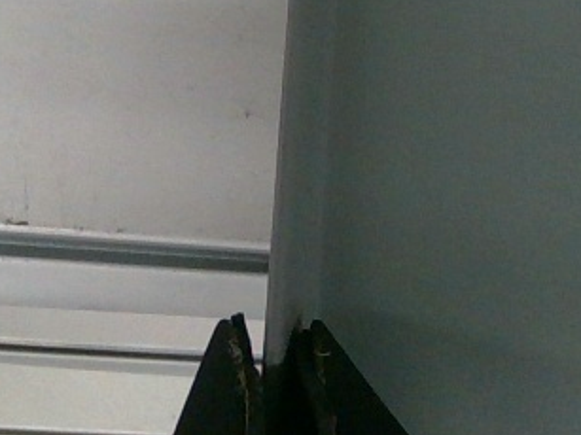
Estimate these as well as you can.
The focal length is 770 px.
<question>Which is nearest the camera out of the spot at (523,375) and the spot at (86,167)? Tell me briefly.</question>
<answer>The spot at (523,375), I think.</answer>
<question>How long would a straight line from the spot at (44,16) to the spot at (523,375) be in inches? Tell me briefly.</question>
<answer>Just about 7.3 inches.</answer>
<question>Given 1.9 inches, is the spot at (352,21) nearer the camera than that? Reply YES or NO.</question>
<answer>NO</answer>
